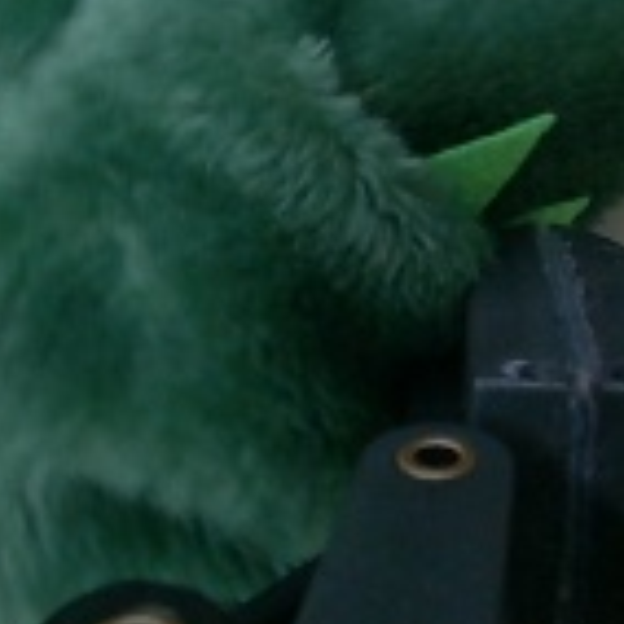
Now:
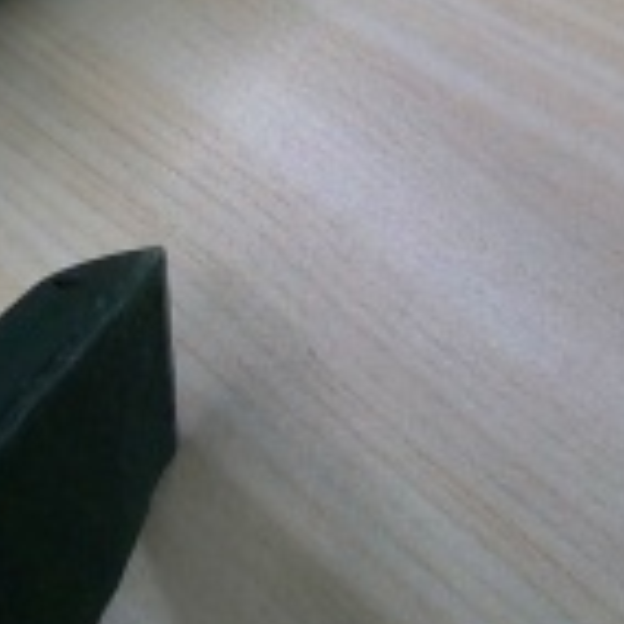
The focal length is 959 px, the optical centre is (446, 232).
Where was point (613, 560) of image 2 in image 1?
out of view
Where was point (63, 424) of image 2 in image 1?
on the gripper
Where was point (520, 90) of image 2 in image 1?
out of view
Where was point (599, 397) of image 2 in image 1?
out of view
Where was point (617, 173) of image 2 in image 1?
out of view
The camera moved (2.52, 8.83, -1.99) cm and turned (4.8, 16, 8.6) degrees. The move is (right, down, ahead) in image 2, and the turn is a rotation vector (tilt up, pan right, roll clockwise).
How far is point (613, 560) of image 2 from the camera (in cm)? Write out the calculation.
Match in image 1: out of view, so can't triangulate
Estimated depth ≈ 9.9 cm
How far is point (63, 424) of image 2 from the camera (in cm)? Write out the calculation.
Match in image 1: it moves with the camera, so can't triangulate
Estimated depth ≈ 6.7 cm
